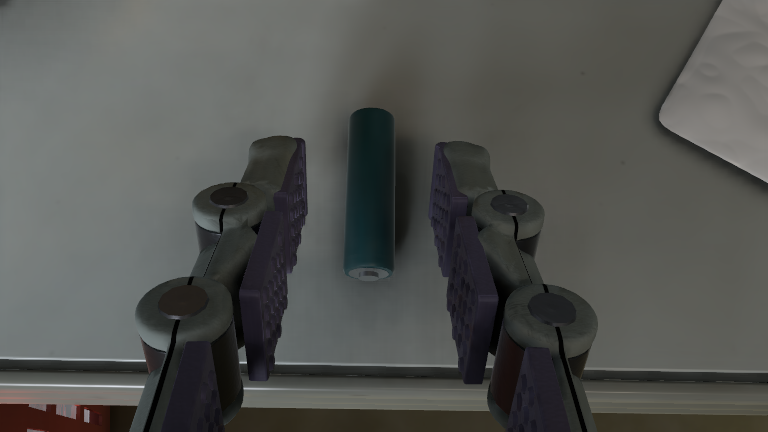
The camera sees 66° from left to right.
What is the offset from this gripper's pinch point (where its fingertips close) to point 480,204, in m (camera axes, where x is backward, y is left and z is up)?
(0.017, -0.024, 0.002)

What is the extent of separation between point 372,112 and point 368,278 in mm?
49

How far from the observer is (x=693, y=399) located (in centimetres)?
16.1

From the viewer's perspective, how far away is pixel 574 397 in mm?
83

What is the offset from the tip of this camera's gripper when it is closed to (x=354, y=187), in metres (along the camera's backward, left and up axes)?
(-0.026, 0.005, 0.008)

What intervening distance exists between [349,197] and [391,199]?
0.012 meters

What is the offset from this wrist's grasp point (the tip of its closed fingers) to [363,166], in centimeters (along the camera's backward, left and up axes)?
(-2.7, 0.2, 1.4)

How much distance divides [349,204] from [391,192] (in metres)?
0.012

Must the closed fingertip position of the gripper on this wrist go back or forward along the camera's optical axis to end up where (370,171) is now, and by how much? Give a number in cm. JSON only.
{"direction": "forward", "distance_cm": 2.6}

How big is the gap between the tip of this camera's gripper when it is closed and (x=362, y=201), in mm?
23

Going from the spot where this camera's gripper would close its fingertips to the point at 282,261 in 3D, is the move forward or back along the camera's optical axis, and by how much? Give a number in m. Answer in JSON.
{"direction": "back", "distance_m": 0.021}

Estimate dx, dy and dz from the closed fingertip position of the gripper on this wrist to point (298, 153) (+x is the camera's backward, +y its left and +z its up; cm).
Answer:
(-0.2, 1.7, 1.5)

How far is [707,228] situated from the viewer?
0.179m

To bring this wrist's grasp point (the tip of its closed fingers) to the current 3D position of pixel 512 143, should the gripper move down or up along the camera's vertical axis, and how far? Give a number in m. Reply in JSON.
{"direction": "up", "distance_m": 0.023}

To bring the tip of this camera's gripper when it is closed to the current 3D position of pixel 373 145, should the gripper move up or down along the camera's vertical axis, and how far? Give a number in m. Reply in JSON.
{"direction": "up", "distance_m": 0.020}

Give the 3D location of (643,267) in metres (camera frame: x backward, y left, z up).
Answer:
(-0.174, -0.076, -0.015)

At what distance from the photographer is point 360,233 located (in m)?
0.159

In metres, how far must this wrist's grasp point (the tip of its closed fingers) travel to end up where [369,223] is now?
0.020

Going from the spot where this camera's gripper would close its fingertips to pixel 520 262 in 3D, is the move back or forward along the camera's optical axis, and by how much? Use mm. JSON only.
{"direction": "back", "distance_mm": 29}

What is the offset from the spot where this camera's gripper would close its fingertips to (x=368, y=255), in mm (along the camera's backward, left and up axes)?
(-16, 1, -10)
